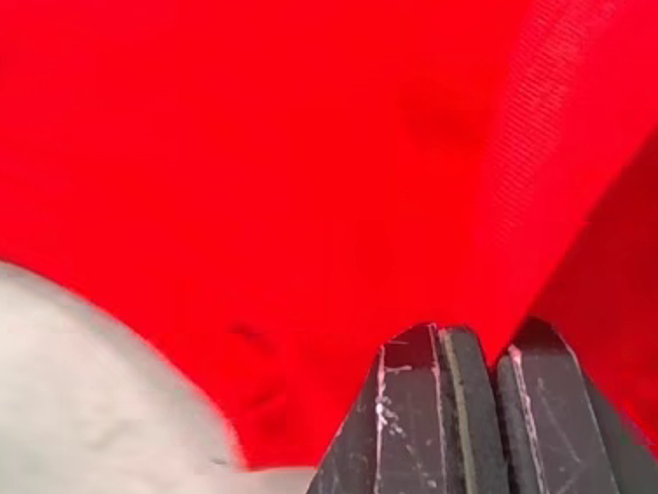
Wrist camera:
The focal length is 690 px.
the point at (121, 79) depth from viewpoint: 5.8 in
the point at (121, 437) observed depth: 5.5 in
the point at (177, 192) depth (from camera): 5.6 in
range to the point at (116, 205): 5.6 in
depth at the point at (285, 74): 5.7 in
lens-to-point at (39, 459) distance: 5.5 in
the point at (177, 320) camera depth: 5.4 in
